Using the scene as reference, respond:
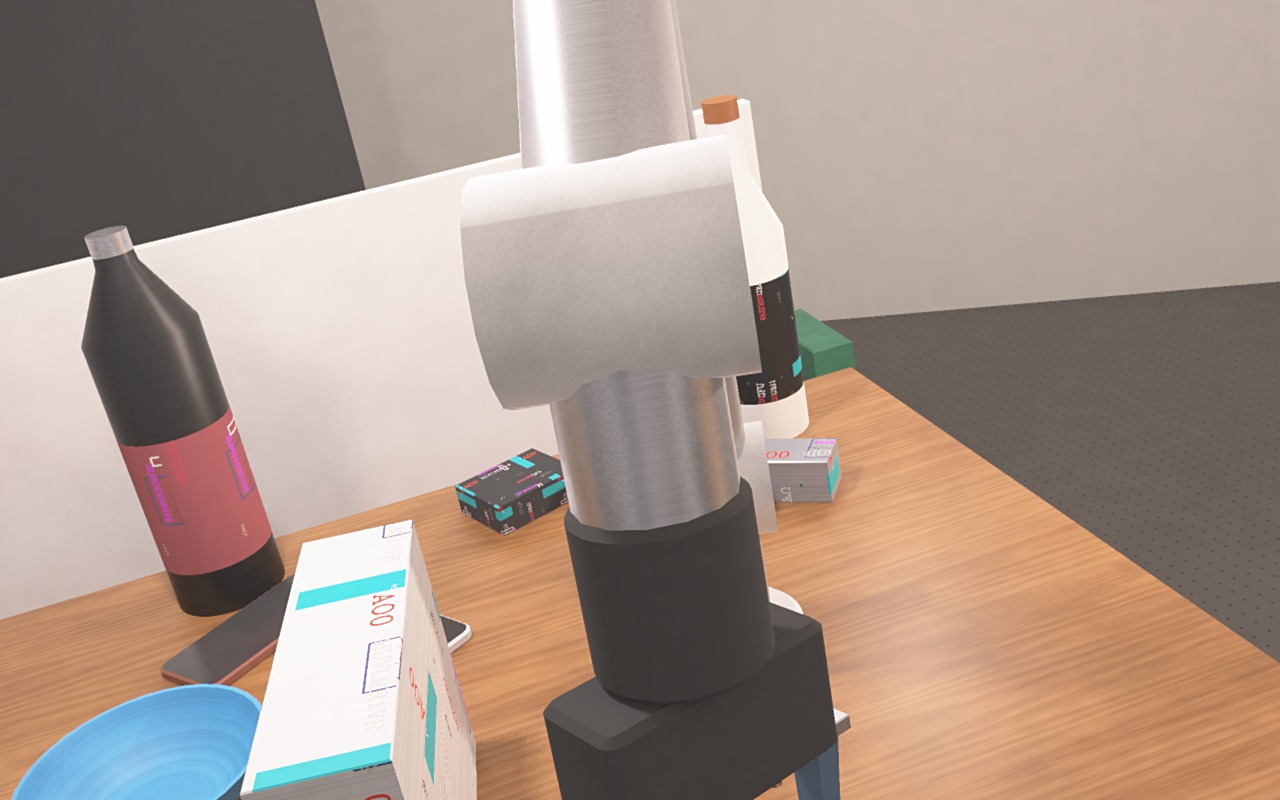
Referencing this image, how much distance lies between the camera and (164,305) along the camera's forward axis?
0.932 m

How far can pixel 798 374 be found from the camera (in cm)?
110.5

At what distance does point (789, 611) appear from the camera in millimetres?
424

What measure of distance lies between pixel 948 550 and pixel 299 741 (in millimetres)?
516

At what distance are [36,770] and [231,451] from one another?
281mm

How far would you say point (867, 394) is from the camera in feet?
3.840

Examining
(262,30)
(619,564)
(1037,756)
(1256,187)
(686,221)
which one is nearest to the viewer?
(686,221)

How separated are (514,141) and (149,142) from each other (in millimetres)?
1449

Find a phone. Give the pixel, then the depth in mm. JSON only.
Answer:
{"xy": [233, 642], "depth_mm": 947}

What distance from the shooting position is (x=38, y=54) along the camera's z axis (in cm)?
183.6

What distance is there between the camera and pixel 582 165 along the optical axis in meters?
0.354

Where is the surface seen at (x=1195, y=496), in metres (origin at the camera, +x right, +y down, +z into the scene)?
(0.987, 0.172, 2.217)

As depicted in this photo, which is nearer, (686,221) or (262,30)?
(686,221)

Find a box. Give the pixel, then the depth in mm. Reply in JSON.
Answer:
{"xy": [362, 682], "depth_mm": 587}

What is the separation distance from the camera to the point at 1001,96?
9.741 ft

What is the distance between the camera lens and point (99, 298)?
3.018 feet

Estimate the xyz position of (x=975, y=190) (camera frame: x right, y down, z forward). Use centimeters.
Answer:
(82.8, -51.7, 307.7)

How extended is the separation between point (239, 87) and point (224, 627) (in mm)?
1205

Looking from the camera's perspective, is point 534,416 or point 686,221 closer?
point 686,221
